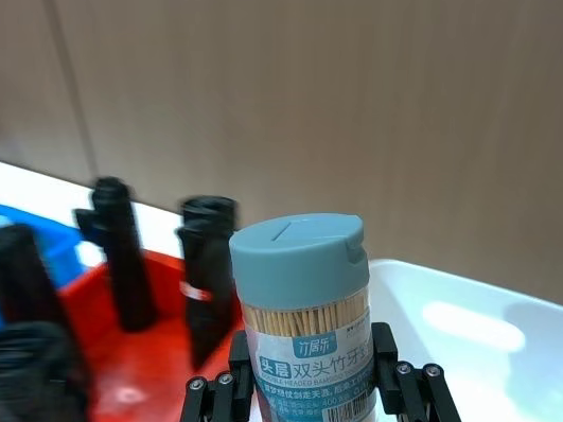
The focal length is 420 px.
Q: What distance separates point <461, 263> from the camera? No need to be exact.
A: 18 in
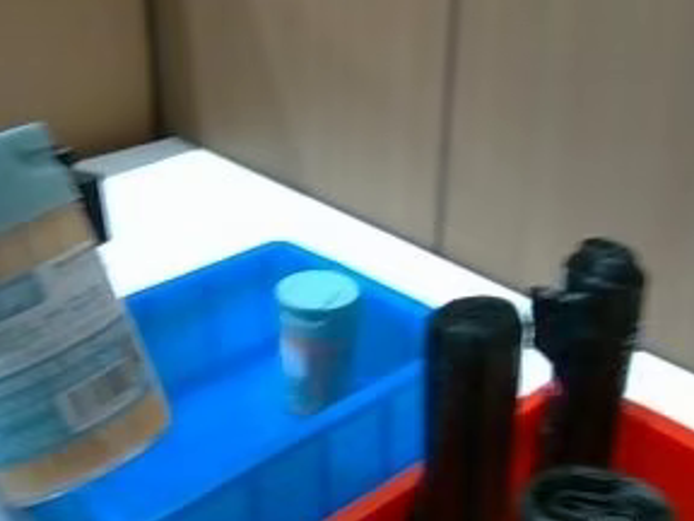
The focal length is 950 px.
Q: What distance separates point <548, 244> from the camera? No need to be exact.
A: 28 in
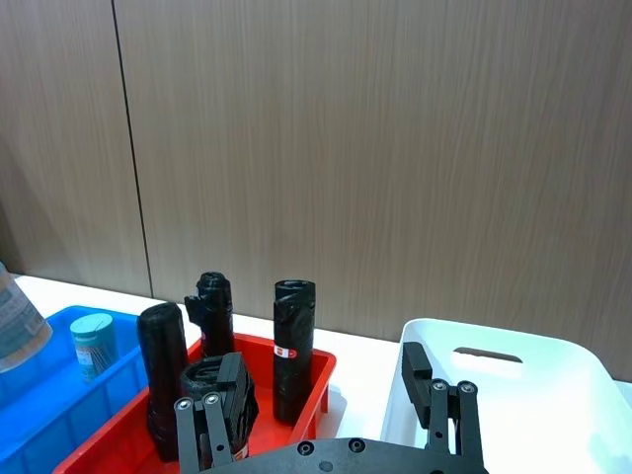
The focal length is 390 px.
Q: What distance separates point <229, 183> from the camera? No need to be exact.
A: 25 in
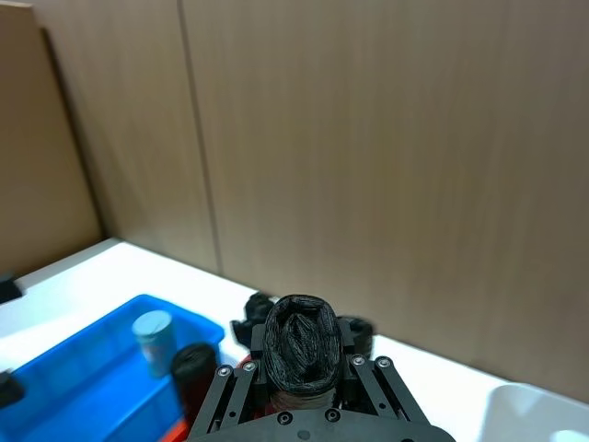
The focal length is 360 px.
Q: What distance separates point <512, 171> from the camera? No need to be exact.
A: 15 in
